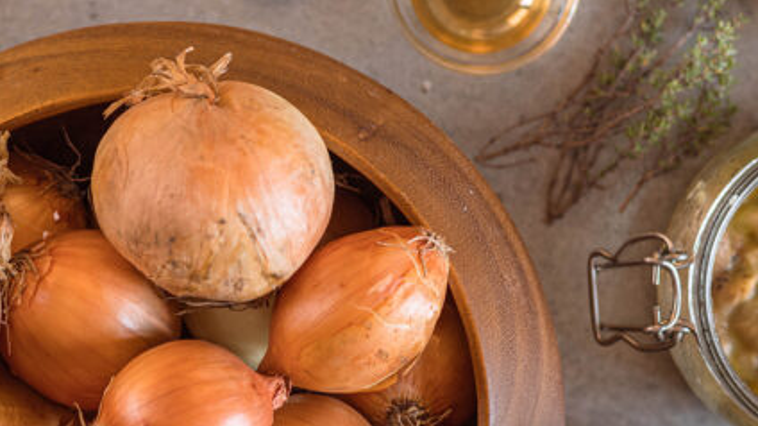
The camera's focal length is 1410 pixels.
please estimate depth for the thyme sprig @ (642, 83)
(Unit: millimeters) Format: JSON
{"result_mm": 557}
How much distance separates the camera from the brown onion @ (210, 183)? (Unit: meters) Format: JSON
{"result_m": 0.381}
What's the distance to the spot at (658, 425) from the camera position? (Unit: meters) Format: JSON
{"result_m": 0.563}
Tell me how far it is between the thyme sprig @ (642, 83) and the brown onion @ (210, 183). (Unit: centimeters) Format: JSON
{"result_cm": 24.7}
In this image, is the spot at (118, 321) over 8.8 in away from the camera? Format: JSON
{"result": true}
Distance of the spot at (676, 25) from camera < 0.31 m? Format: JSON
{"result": false}
